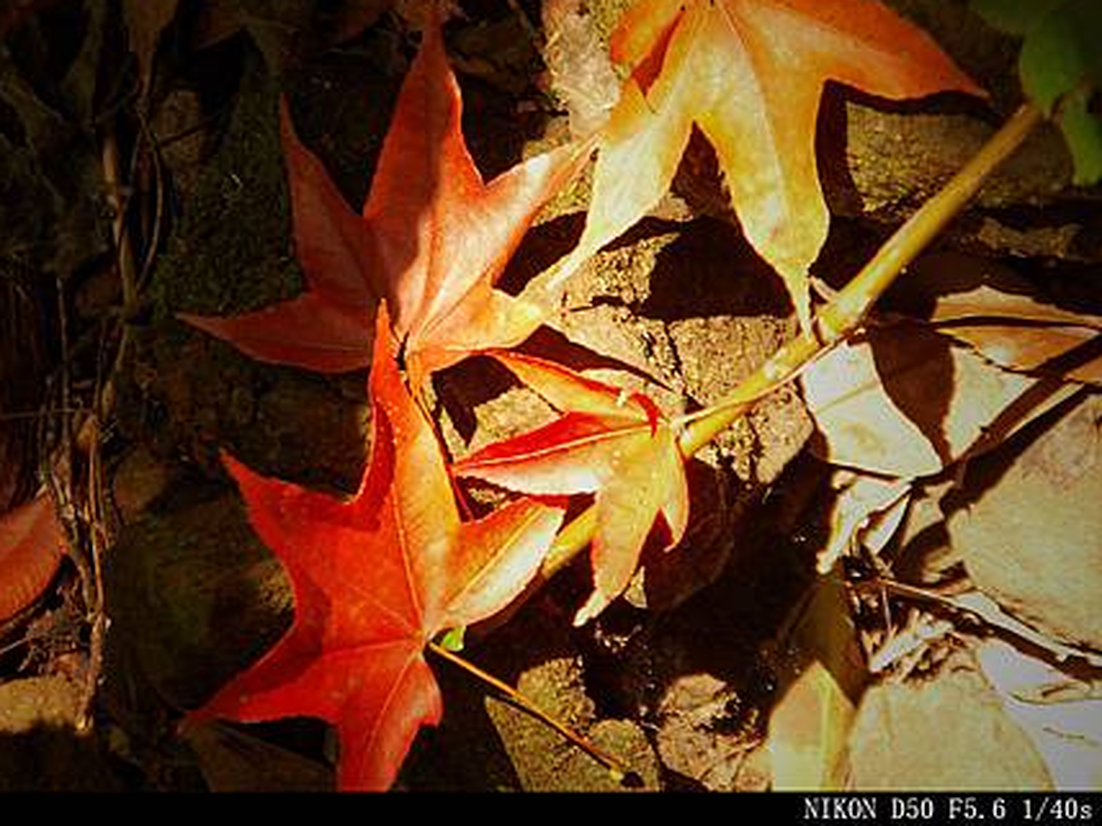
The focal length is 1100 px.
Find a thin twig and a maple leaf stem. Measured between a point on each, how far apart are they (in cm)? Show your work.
Thin twig: at (992, 618), depth: about 22.2 cm
Maple leaf stem: at (830, 315), depth: about 17.8 cm
Difference across the image: about 7.7 cm
Depth difference = 22.2 - 17.8 = 4.4 cm
Total distance = sqrt(difference across the image^2 + depth difference^2) = sqrt(7.7^2 + 4.4^2) = 8.9 cm
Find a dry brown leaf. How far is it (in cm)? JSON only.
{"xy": [915, 402], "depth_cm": 20.4}
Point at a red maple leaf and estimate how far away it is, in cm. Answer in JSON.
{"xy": [379, 585], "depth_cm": 17.3}
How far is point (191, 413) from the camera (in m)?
0.20
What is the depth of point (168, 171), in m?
0.21
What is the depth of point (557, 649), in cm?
19.1
